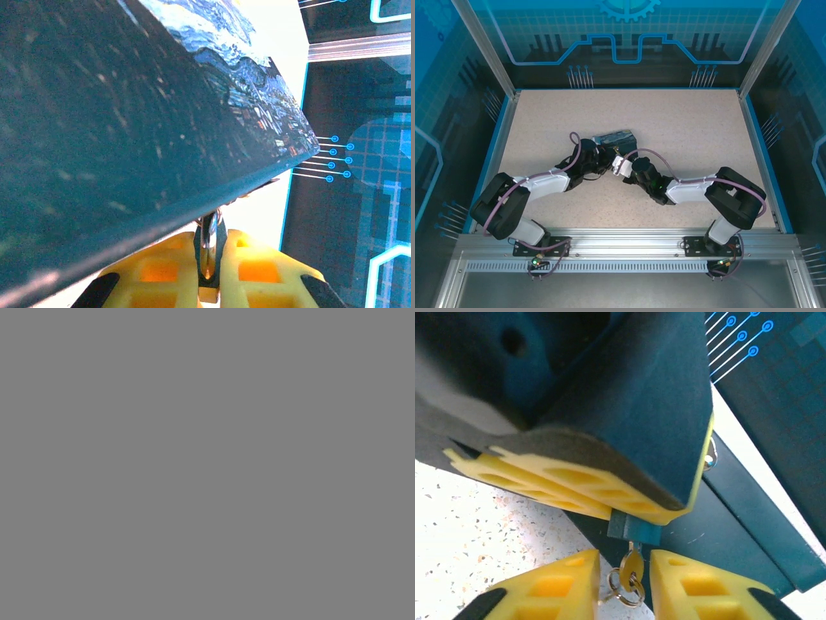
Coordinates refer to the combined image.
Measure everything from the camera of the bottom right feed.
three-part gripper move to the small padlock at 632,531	0.2 cm right; 2.0 cm up; 0.6 cm back.
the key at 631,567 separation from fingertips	0.5 cm.
